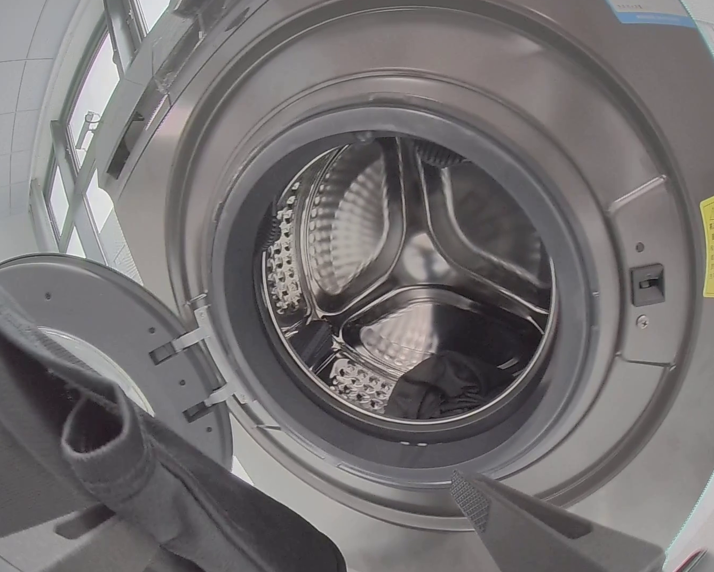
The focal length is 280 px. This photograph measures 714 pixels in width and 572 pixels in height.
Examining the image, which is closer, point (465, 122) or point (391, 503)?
point (465, 122)

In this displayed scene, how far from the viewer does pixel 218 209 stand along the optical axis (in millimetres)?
221

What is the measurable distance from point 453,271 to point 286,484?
1.356ft

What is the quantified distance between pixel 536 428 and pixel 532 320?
305 millimetres

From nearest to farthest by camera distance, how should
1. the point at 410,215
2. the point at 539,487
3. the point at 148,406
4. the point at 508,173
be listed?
the point at 508,173 < the point at 539,487 < the point at 148,406 < the point at 410,215

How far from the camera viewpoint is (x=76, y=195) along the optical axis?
1766 millimetres

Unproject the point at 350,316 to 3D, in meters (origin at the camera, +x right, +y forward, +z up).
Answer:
(-0.013, 0.551, -0.061)

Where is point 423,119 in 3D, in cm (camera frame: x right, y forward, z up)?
(3.8, 14.4, 9.2)

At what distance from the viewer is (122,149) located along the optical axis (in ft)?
0.798

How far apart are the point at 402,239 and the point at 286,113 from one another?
29.9cm

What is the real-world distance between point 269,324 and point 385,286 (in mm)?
233

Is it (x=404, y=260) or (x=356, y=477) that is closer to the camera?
(x=356, y=477)

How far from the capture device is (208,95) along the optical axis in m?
0.187

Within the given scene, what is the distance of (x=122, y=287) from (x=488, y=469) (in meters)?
0.394

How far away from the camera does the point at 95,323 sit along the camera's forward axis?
211 millimetres

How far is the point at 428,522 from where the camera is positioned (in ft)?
0.763

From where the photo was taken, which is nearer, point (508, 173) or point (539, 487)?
point (508, 173)

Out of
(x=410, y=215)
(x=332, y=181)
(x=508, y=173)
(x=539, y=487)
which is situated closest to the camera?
(x=508, y=173)

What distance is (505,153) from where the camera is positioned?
0.439 ft

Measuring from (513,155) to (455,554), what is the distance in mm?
383

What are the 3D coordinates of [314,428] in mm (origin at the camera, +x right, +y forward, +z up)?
(-44, 278, -157)

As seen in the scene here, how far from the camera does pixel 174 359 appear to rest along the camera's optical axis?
0.252 meters

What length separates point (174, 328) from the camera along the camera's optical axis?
263 mm
